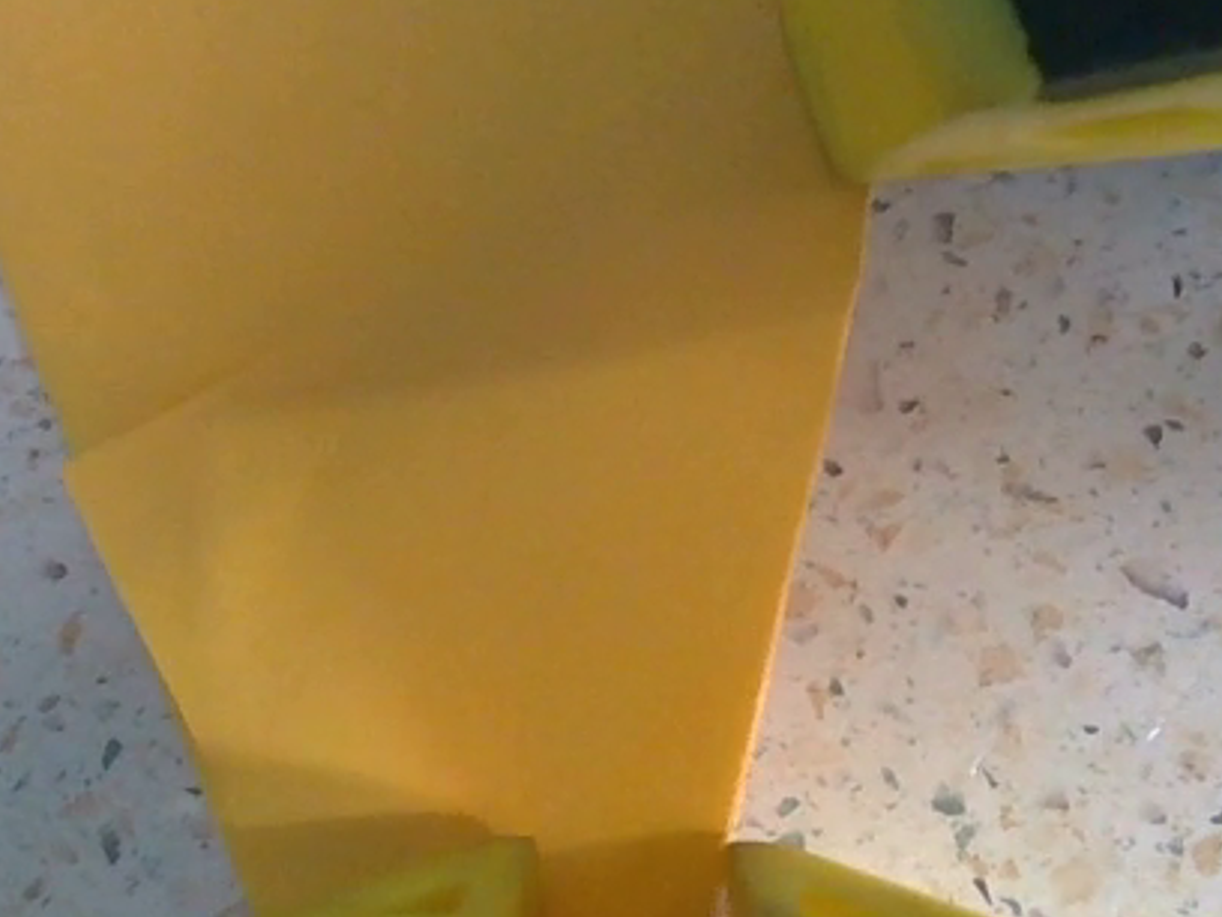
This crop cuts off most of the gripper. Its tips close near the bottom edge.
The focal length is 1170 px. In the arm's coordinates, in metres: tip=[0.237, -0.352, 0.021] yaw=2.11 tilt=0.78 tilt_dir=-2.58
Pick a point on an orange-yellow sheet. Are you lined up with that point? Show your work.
Orange-yellow sheet: at (423, 232)
Where the gripper would land, going straight down: (632, 902)
Offset right in the image: about -0.021 m
Offset up in the image: about 0.064 m
Image right, in the arm's axes = (cos(yaw), sin(yaw)) = (cos(2.11), sin(2.11)) = (-0.513, 0.858)
Image up, in the arm's axes = (-sin(yaw), cos(yaw)) = (-0.858, -0.513)
Move = offset right * image right + offset up * image up = -0.021 * (-0.513, 0.858) + 0.064 * (-0.858, -0.513) = (-0.044, -0.051) m
New position = tip + move = (0.237, -0.352) + (-0.044, -0.051) = (0.193, -0.403) m
Length of the move = sqrt((-0.044)^2 + (-0.051)^2) = 0.067 m
Lined up (within 0.02 m)? 0.067 >= 0.02, so no
